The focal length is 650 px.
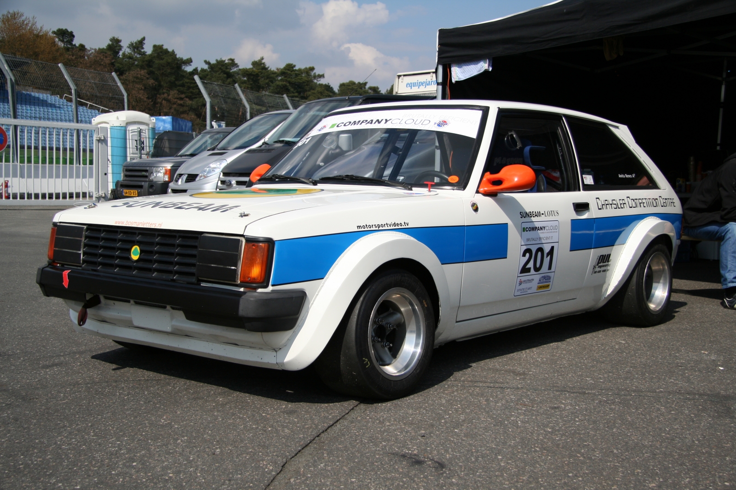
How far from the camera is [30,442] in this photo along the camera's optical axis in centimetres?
264

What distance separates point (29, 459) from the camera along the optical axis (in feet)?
8.15

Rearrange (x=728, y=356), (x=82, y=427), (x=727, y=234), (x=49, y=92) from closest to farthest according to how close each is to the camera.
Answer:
(x=82, y=427) < (x=728, y=356) < (x=727, y=234) < (x=49, y=92)

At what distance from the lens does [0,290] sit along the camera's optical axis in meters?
5.81

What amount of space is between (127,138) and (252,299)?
15238 millimetres

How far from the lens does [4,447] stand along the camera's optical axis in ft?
8.46

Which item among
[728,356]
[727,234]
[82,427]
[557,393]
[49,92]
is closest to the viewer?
[82,427]

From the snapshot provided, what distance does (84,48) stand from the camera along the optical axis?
63594mm

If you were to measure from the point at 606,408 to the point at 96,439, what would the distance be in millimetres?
2358

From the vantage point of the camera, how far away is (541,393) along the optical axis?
3.38 metres

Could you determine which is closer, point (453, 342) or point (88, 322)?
point (88, 322)

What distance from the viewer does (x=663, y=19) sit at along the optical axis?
6.09 meters

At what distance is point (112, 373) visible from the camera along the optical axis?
3.54 metres

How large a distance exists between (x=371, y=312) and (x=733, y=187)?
4674 mm

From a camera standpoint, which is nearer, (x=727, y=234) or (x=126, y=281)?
(x=126, y=281)

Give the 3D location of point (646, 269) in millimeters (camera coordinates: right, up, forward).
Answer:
(2106, -186, 4891)

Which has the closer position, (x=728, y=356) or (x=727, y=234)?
(x=728, y=356)

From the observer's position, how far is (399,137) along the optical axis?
157 inches

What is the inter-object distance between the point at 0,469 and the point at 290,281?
129cm

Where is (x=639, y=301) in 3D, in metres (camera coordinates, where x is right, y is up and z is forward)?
(2.05, -0.43, 4.88)

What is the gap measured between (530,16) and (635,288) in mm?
3646

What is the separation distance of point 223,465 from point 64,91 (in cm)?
2022

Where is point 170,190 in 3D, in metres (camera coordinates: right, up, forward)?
(-2.96, 0.82, 9.67)
